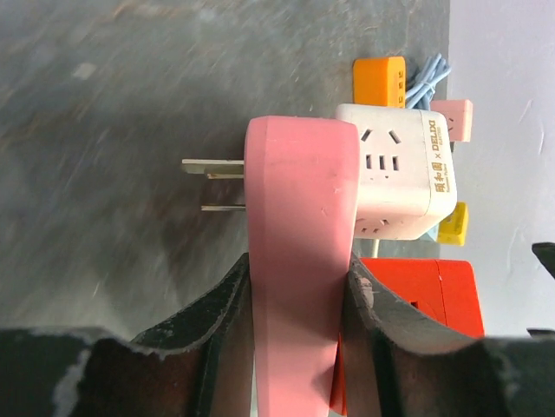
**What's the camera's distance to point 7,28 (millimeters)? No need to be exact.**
114

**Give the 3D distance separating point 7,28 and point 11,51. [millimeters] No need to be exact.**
6

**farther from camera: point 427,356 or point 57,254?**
point 57,254

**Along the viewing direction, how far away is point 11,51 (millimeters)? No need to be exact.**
115

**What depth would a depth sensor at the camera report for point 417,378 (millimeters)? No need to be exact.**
48

